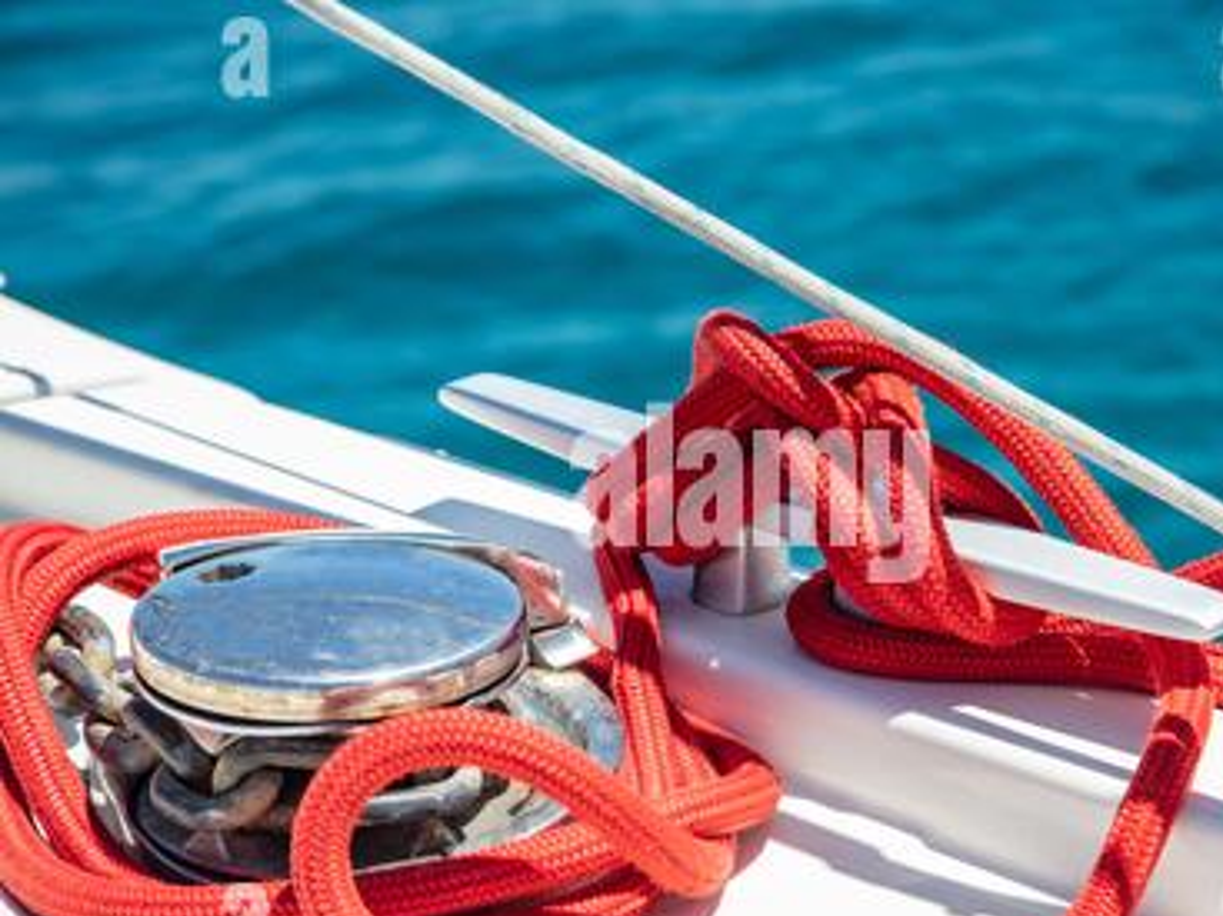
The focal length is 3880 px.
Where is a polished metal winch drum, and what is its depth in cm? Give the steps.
Pixel: (318, 684)
Endpoints: (84, 724), (591, 651)
Apparent span = √((591 - 84)² + (724 - 651)²) = 512 px
Real span ≈ 18.0 cm
Depth = focal length × real span / apparent span = 3880 × 18.0 / 512 = 136.4 cm
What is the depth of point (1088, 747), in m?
1.42
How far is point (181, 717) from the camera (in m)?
1.34
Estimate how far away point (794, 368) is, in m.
1.43
